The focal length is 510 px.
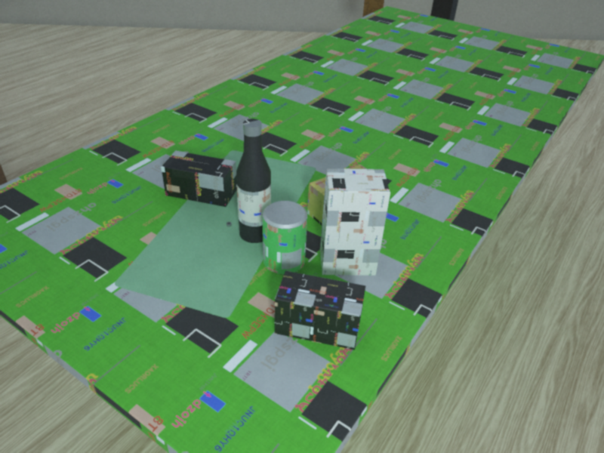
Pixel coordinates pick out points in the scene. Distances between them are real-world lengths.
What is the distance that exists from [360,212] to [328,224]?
0.06 m

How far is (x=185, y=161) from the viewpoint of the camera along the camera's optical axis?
102.9cm

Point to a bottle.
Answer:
[252,183]

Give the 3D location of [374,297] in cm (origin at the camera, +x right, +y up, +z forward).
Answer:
(12.2, -11.8, 85.7)

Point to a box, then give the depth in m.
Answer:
(199, 178), 1.006 m

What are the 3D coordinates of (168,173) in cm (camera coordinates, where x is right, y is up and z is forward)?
(-26.4, 10.6, 101.8)

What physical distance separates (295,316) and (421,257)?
0.995 ft

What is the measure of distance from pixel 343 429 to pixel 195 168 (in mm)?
573

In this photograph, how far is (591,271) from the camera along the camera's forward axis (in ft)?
5.96

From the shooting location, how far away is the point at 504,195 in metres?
1.10

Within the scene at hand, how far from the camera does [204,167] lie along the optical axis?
1016 mm

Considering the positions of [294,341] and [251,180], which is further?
[251,180]

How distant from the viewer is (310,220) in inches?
39.89

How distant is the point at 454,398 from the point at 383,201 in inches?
32.89

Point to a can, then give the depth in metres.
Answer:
[284,236], 0.832 metres

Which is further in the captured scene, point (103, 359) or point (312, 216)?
point (312, 216)

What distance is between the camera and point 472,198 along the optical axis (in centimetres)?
109.1

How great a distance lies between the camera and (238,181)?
0.88 m

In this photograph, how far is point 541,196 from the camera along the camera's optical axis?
2.17 metres
